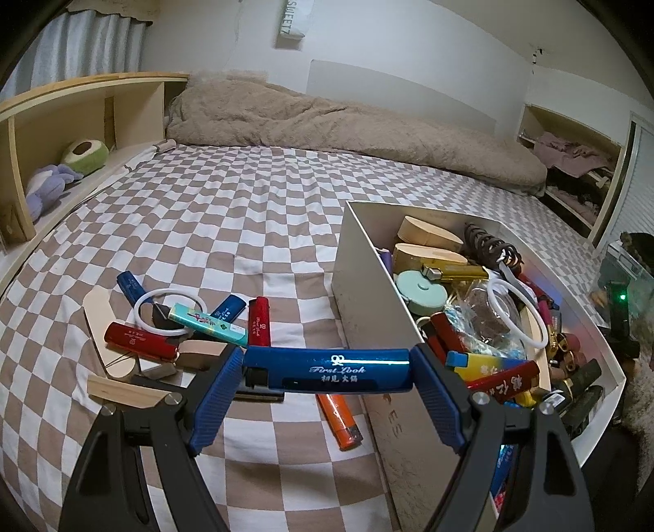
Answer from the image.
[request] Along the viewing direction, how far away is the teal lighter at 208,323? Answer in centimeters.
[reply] Roughly 21.6 cm.
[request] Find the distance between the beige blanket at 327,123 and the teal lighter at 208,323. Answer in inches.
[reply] approx 35.8 in
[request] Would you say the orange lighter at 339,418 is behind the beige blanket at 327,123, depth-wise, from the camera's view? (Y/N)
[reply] N.
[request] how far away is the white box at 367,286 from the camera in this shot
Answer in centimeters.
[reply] Somewhere near 20.3 cm.
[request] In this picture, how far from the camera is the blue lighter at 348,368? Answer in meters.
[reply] That's 0.109 m.
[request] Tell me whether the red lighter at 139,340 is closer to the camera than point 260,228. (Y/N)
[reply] Y.
